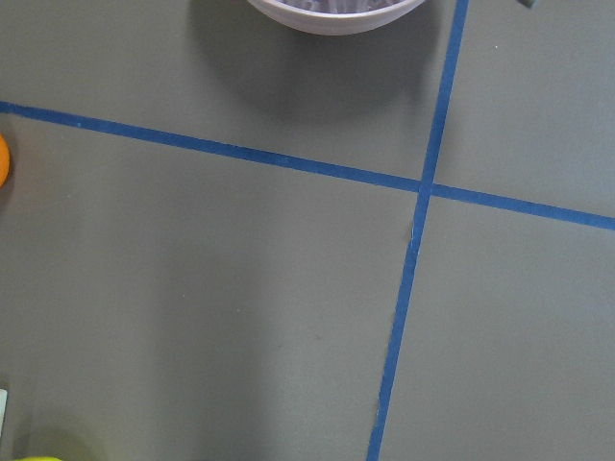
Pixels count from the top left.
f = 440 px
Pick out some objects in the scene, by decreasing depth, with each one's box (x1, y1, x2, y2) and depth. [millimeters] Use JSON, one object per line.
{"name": "orange round object", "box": [0, 134, 10, 187], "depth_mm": 348}
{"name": "white bowl", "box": [248, 0, 425, 36], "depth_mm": 284}

